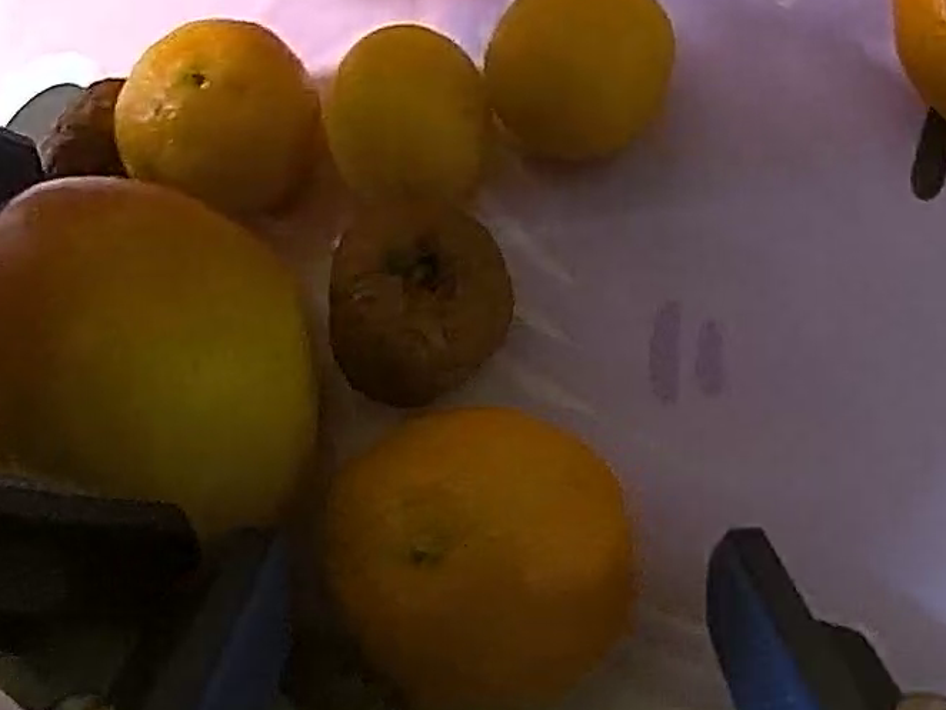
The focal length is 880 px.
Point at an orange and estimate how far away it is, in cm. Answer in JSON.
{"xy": [479, 542], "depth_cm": 11.0}
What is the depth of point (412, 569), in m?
0.11
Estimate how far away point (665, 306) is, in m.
0.15
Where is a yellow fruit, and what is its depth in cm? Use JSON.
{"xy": [582, 52], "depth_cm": 13.9}
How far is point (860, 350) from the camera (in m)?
0.14
